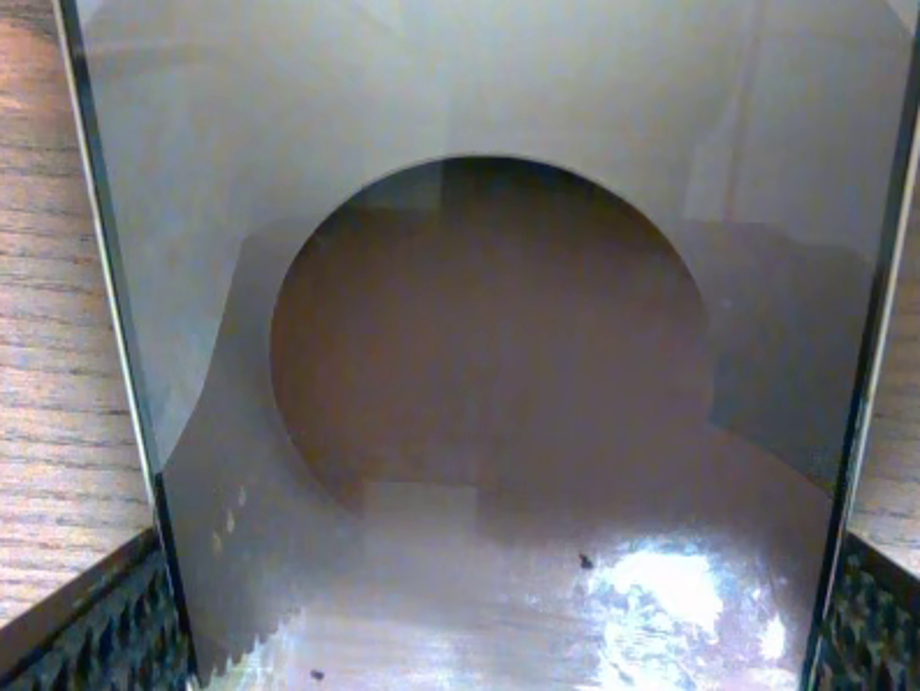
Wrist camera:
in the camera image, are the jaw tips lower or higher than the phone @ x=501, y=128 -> lower
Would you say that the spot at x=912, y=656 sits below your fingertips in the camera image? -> yes
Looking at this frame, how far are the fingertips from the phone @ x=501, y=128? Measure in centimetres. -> 5.5
